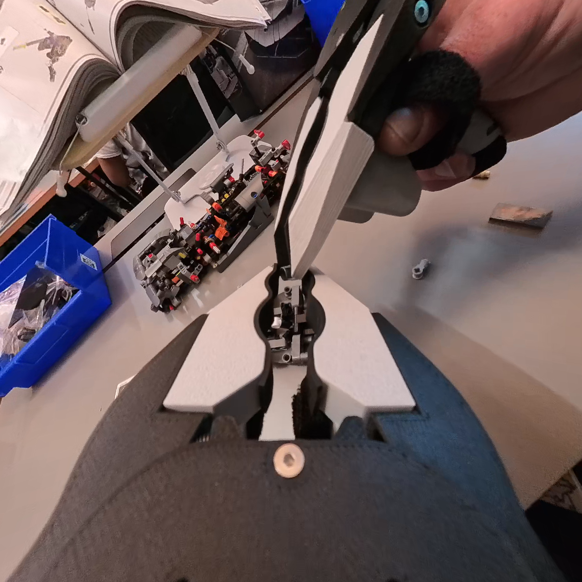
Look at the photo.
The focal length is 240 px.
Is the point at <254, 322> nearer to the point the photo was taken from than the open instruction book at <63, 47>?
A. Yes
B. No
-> A
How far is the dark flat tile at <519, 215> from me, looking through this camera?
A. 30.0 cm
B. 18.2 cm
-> B
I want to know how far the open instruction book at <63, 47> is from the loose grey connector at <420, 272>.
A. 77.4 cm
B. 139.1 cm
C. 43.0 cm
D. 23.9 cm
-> C
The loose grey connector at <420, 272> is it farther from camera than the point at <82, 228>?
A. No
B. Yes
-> A
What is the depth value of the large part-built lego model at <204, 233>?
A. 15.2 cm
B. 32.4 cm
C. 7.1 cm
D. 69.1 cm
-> B
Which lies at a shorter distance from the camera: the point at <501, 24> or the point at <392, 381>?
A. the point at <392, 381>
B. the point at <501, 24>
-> A
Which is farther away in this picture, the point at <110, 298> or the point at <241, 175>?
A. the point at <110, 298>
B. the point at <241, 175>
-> A
